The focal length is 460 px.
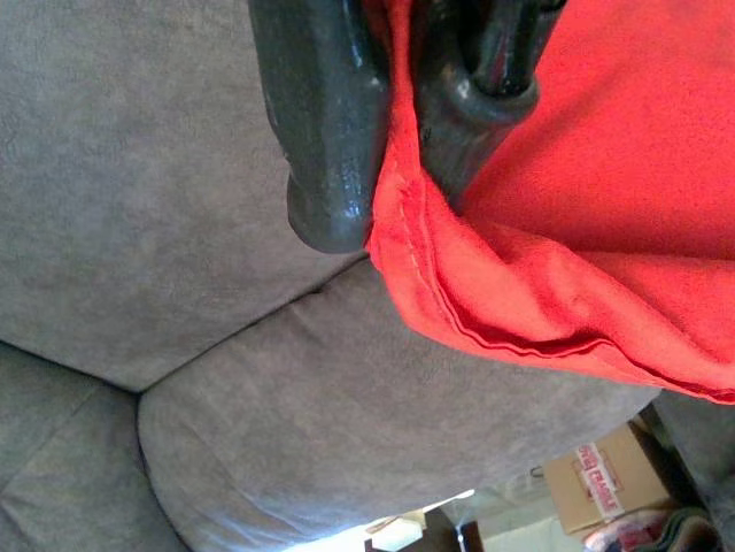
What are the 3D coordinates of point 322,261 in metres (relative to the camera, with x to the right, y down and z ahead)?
(-0.045, -0.011, 0.418)

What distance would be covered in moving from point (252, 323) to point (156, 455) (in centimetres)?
20.3

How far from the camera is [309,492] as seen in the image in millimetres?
460

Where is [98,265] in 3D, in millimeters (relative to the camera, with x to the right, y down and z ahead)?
(-237, -8, 391)

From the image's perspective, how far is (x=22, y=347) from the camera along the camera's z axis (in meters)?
0.470

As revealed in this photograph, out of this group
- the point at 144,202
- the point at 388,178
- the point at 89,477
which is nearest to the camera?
the point at 388,178

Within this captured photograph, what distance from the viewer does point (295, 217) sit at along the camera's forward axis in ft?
0.251

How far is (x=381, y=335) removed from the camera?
0.381 m

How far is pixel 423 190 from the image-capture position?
6.0 cm

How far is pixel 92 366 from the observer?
1.636 feet

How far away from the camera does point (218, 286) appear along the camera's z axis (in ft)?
1.383

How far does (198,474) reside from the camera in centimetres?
49.4

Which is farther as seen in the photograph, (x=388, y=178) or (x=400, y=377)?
(x=400, y=377)

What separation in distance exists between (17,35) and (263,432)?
36.7 centimetres

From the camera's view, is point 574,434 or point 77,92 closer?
point 77,92

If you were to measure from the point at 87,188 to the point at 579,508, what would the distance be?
1.114 metres

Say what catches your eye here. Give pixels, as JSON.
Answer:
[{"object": "red fabric", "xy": [551, 219]}]

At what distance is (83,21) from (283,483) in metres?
0.423
